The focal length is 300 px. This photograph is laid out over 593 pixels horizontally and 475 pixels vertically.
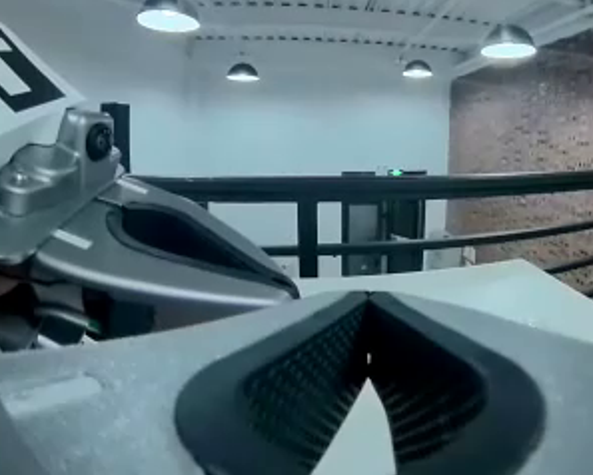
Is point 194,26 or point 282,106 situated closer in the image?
point 194,26

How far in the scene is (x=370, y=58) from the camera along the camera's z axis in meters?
5.083

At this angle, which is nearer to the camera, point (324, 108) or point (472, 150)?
point (472, 150)

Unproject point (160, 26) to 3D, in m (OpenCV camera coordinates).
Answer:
(-1.251, -1.651, 2.126)

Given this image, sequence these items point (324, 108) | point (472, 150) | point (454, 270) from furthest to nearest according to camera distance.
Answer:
point (324, 108) > point (472, 150) > point (454, 270)

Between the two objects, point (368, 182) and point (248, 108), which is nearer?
point (368, 182)

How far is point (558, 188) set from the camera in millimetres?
854

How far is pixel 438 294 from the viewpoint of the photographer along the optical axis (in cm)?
66.2

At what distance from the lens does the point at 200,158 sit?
19.887 feet

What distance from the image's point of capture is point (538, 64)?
8.815ft

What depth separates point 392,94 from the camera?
5365 mm

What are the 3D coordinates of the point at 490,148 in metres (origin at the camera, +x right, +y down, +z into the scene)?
(3.234, -1.357, 4.236)

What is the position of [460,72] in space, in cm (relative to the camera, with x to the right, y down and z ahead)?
(318.2, -314.9, 472.2)

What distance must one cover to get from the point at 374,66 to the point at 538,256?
4531mm

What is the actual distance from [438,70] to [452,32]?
1808 millimetres

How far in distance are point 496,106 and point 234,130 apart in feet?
16.157

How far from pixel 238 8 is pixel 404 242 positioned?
430.7cm

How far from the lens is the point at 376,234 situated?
21.904 ft

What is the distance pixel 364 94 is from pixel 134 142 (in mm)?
4294

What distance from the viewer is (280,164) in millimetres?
6041

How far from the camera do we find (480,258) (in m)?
4.978

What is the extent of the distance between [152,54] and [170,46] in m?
0.502

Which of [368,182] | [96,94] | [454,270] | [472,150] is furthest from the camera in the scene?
[472,150]
